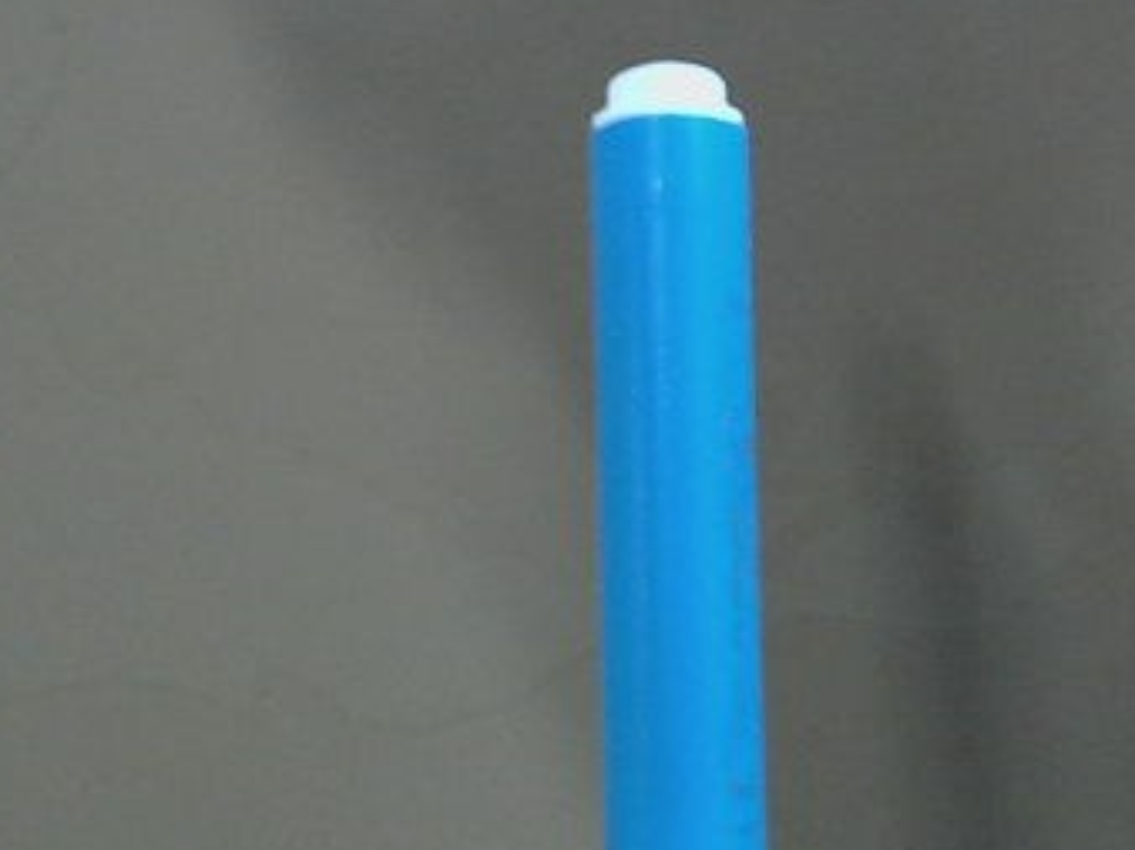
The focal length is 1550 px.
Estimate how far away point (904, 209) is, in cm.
24.2
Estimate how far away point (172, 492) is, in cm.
27.5
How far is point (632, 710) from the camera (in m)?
0.131
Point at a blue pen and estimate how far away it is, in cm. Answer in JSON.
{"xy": [673, 169], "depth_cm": 13.3}
